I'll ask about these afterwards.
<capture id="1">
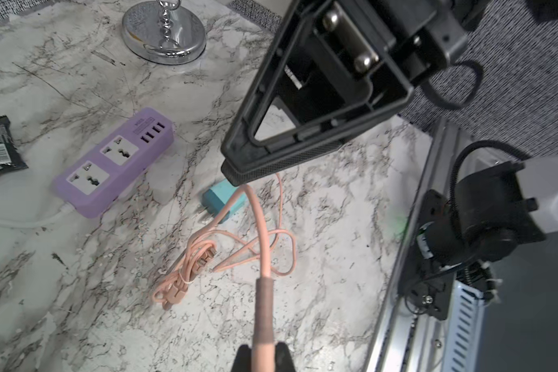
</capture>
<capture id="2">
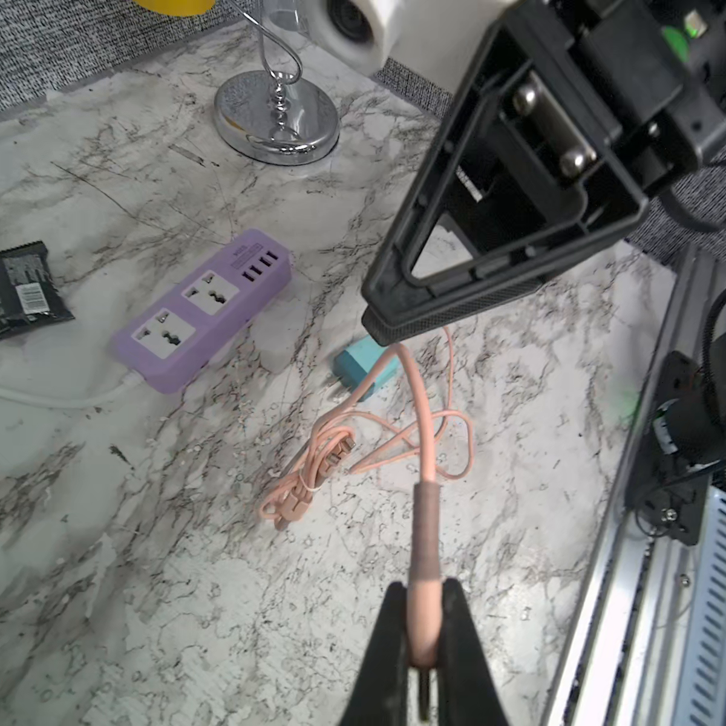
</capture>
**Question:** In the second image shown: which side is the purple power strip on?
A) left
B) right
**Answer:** A

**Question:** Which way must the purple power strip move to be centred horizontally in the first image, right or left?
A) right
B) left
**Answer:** A

